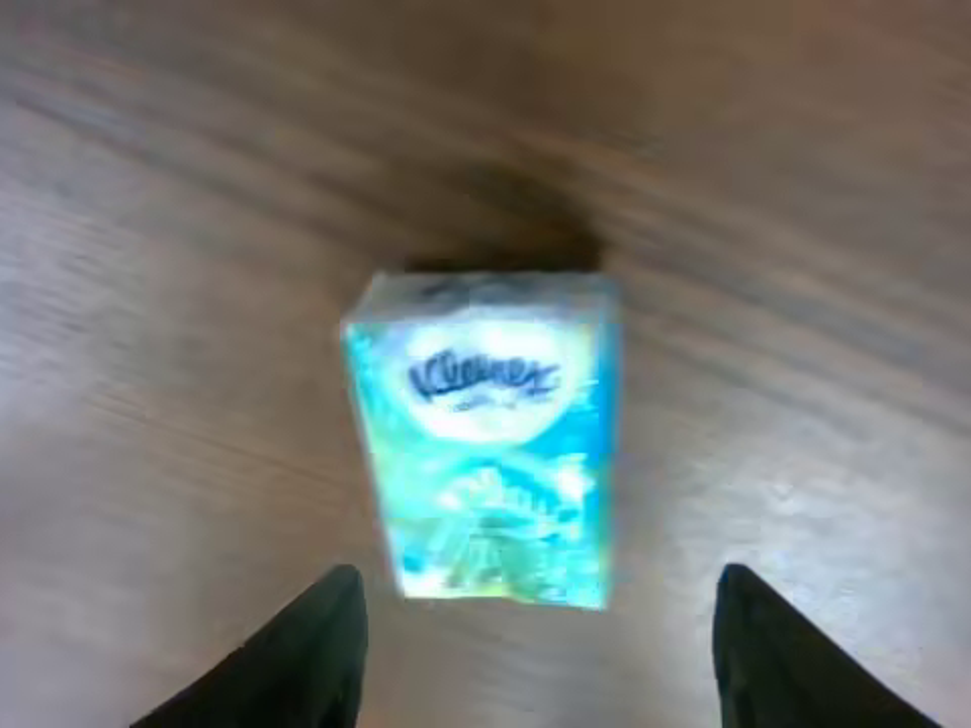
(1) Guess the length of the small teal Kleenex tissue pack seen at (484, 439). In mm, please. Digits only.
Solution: 78
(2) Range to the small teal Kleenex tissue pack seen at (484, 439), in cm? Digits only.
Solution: 13.8
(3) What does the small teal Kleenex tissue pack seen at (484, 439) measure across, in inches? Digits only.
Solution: 2.1
